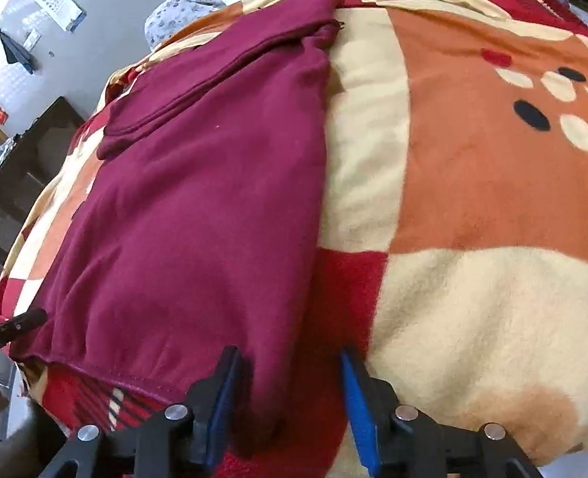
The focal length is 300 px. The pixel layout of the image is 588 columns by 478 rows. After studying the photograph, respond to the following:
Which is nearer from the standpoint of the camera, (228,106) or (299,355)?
(299,355)

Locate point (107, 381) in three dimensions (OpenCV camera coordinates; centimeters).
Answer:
(-11.2, 8.1, 14.0)

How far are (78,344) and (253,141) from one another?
196 mm

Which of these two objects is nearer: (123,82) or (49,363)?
(49,363)

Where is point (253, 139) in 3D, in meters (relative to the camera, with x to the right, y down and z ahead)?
(-0.028, -0.071, 0.206)

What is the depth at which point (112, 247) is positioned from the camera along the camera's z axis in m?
0.219

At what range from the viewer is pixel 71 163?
0.537 m

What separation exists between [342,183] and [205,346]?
109 mm

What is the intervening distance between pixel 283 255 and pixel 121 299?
114 millimetres

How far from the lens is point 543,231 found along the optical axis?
0.098 meters

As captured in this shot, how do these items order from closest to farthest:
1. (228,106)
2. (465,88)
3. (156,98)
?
(465,88) → (228,106) → (156,98)

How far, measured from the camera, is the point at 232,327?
0.131 metres

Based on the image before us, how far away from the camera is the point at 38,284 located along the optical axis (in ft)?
1.025

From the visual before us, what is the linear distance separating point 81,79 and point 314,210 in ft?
6.610

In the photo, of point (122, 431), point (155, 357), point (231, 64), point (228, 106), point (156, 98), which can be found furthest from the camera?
point (156, 98)

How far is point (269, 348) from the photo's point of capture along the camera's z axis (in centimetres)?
11.3

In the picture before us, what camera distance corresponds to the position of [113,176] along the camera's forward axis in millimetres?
310

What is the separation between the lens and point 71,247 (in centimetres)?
24.0

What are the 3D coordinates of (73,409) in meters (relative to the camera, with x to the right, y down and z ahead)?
(-0.169, 0.123, 0.156)

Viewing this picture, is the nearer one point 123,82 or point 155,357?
point 155,357

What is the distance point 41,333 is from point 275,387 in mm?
241

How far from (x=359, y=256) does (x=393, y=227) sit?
22 millimetres

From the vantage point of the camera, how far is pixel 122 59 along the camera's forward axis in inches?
49.82
